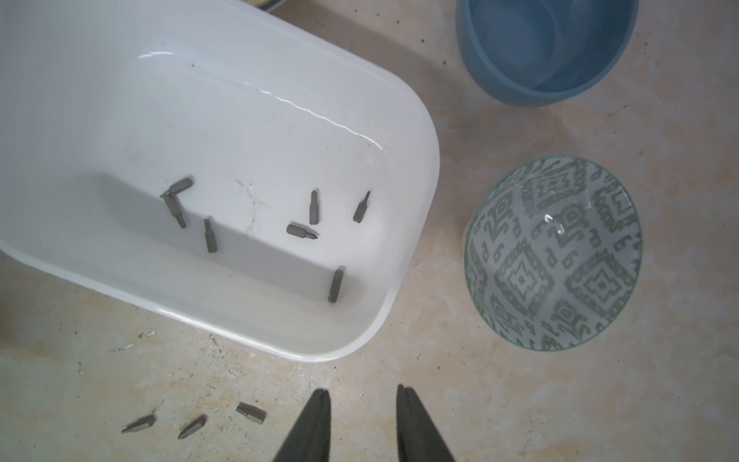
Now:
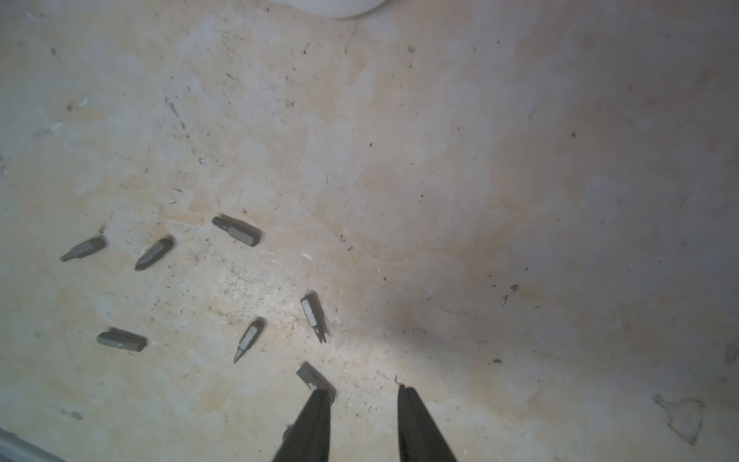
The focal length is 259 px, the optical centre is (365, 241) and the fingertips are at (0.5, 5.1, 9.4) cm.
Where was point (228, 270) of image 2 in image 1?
[242, 435]
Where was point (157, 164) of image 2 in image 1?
[200, 372]
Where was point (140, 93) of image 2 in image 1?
[193, 331]
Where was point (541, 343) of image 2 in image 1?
out of view
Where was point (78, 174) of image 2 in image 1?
[140, 375]
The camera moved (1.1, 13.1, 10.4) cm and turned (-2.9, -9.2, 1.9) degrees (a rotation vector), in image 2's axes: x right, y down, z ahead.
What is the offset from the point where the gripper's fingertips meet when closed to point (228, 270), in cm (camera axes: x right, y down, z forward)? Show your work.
Same point in image 1: (242, 435)
Lens distortion: small, but non-square pixels can throw off triangulation
Estimated depth ≈ 13.9 cm
Right of the camera ≈ -7.3 cm
Down from the camera ≈ 1.4 cm
From the fingertips = (right, down, depth) - fingertips = (-7.3, 1.4, 13.9) - (0.5, 5.1, 9.4) = (-7.8, -3.7, 4.5) cm
Between the fingers? no
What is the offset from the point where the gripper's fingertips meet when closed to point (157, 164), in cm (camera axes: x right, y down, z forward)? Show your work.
Same point in image 1: (200, 372)
Lens distortion: small, but non-square pixels can throw off triangulation
Estimated depth ≈ 13.5 cm
Right of the camera ≈ -10.8 cm
Down from the camera ≈ -3.8 cm
From the fingertips = (right, down, depth) - fingertips = (-10.8, -3.8, 13.5) - (0.5, 5.1, 9.4) = (-11.3, -8.9, 4.1) cm
Between the fingers? no
